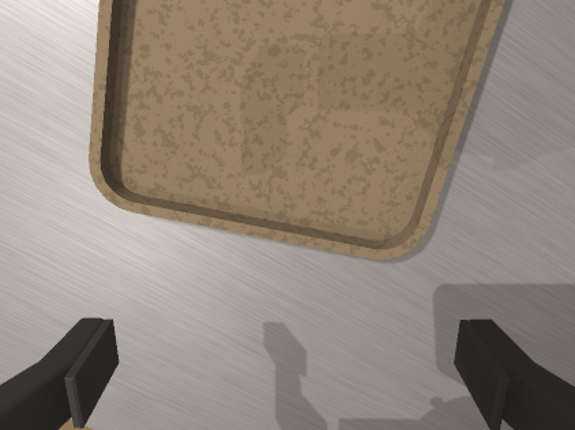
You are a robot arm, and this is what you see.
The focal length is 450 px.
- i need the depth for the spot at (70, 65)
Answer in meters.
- around 0.166 m
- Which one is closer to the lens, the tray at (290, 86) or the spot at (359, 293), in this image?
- the tray at (290, 86)
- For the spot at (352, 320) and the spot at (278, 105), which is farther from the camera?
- the spot at (352, 320)
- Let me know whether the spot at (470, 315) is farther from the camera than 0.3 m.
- no
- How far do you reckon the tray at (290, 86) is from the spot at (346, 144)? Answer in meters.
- around 0.031 m
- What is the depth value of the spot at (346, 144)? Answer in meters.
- around 0.173 m
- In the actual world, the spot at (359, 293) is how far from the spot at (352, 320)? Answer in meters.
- around 0.014 m
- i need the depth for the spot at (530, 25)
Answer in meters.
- around 0.162 m
